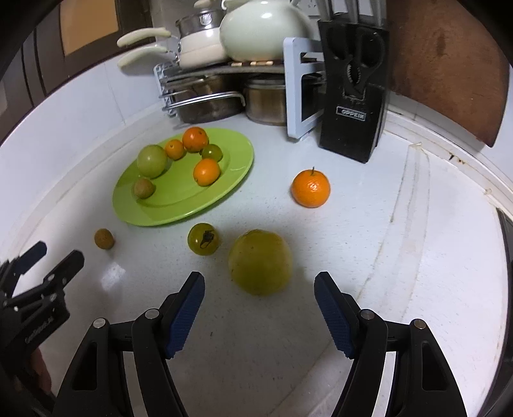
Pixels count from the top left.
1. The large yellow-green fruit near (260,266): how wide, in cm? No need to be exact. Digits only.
4
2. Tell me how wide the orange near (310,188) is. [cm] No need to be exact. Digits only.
4
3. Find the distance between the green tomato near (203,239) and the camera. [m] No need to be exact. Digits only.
0.17
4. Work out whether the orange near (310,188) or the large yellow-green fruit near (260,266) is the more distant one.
orange
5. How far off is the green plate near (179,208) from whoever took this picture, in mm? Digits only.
207
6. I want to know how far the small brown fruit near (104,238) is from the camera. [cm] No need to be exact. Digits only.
19
